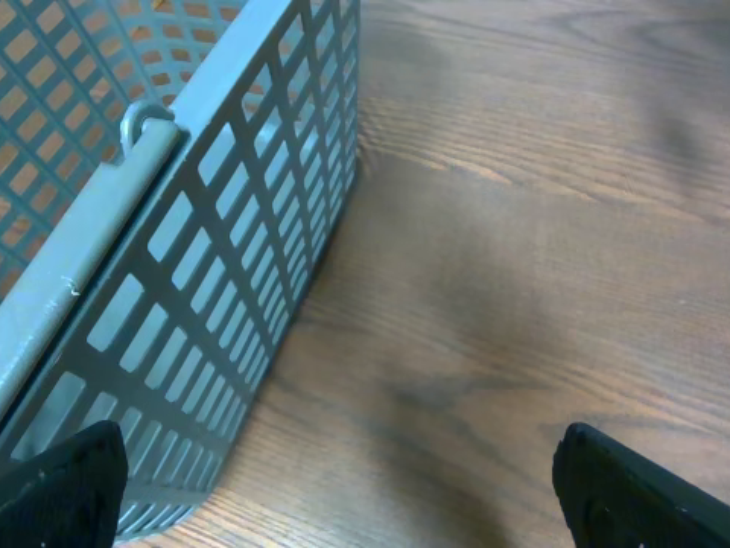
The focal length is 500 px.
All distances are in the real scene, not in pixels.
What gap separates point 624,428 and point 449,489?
13.0cm

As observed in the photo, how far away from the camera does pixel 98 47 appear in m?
0.410

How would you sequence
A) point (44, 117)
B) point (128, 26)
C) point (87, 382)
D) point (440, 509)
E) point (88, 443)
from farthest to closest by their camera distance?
point (128, 26) > point (44, 117) > point (440, 509) > point (87, 382) > point (88, 443)

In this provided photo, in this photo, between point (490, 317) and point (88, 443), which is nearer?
point (88, 443)

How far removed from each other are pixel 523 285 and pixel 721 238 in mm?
170

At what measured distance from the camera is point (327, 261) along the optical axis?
1.428ft

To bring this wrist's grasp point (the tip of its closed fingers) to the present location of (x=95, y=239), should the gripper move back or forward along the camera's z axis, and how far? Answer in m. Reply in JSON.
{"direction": "forward", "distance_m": 0.024}

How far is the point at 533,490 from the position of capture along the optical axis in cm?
33.7

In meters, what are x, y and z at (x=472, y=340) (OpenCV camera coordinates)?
(0.083, 0.052, 0.392)

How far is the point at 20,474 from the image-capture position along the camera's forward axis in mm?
68

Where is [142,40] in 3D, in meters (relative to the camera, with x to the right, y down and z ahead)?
(-0.199, -0.208, 0.427)

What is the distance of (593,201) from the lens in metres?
0.450

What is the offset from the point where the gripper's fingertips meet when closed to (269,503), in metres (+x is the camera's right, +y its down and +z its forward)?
(-0.061, 0.127, 0.247)

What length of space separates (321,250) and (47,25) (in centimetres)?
27.5

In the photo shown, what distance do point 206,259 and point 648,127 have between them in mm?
463

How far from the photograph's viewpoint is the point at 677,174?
45.8 cm

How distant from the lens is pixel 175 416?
0.743ft

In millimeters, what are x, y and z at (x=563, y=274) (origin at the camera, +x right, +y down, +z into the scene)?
(162, 1, 415)

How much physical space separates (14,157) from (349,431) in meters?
0.329

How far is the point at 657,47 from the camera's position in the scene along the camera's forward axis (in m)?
0.543

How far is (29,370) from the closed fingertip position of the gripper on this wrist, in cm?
7.1

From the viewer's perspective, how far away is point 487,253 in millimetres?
430

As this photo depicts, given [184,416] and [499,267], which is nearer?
[184,416]

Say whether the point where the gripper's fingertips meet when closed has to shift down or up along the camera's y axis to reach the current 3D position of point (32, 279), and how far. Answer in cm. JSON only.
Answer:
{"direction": "up", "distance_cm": 3.3}

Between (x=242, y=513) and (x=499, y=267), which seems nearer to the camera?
(x=242, y=513)

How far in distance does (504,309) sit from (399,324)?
0.085 meters

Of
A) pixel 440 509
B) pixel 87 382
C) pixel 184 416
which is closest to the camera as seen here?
pixel 87 382
